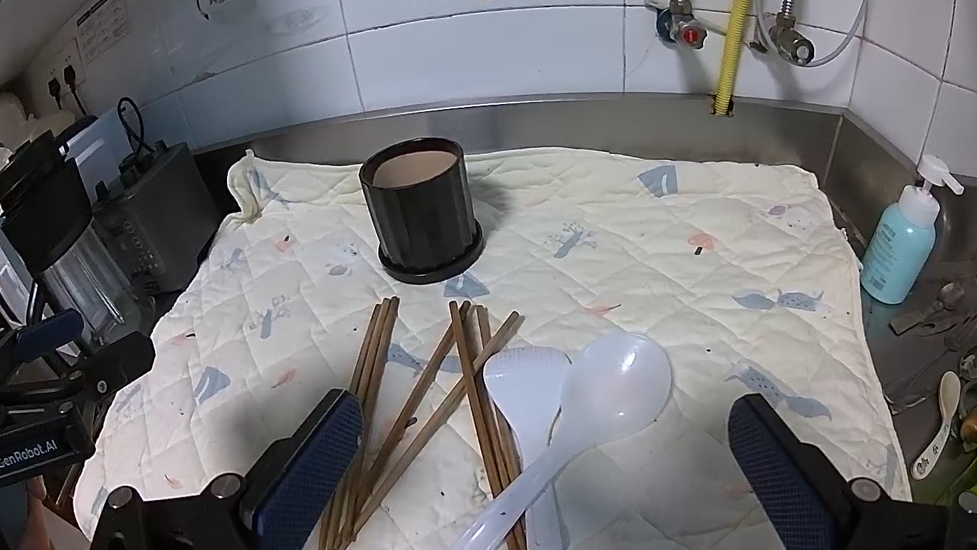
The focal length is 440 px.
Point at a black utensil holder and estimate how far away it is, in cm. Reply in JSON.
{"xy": [422, 213], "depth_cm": 37.6}
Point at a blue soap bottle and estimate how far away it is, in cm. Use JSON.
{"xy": [899, 241], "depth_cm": 32.6}
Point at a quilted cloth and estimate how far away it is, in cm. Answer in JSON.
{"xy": [683, 283], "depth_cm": 39.7}
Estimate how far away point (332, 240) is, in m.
0.49
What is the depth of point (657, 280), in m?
0.41
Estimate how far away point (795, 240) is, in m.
0.42
